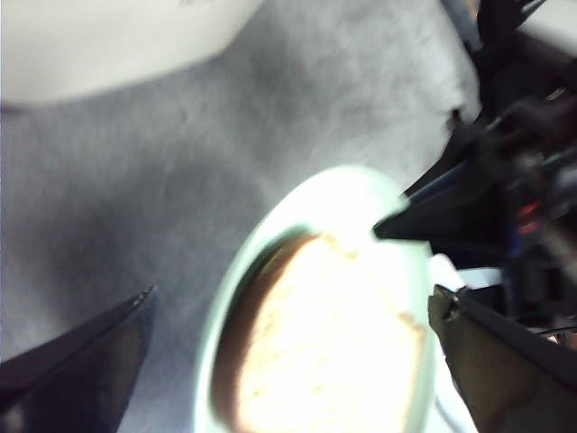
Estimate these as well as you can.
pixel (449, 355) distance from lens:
12.1cm.
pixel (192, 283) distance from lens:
34.2cm.
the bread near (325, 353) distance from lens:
16.3cm.
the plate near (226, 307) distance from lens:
14.3cm.
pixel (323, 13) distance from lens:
56.0cm.
